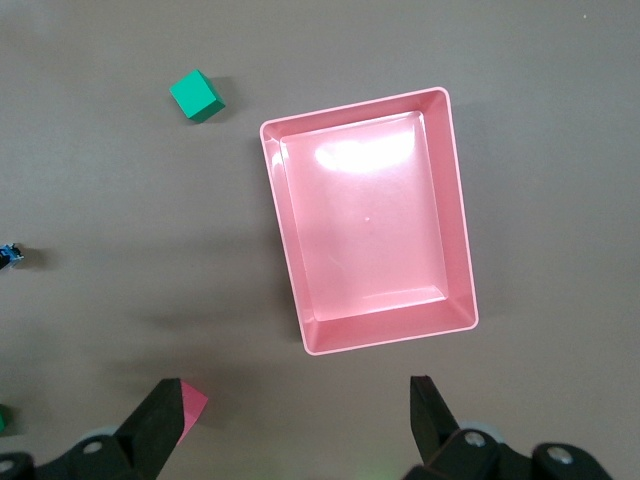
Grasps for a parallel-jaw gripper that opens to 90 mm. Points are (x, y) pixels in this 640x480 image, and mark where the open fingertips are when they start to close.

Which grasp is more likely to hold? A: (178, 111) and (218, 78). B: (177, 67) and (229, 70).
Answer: A

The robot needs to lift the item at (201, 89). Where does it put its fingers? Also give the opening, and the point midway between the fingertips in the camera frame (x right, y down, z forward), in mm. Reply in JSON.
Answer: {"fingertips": [[177, 79], [220, 119]], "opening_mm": 84, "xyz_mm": [-181, -208, 565]}

